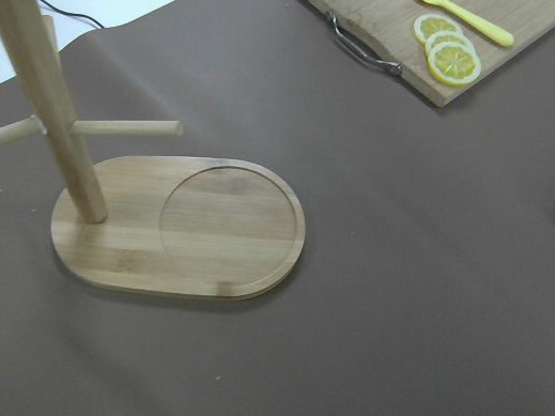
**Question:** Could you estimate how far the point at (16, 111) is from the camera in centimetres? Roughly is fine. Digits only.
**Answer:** 48

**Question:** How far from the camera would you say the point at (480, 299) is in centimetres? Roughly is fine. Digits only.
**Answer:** 43

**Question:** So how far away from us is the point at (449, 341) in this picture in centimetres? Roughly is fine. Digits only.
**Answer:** 41

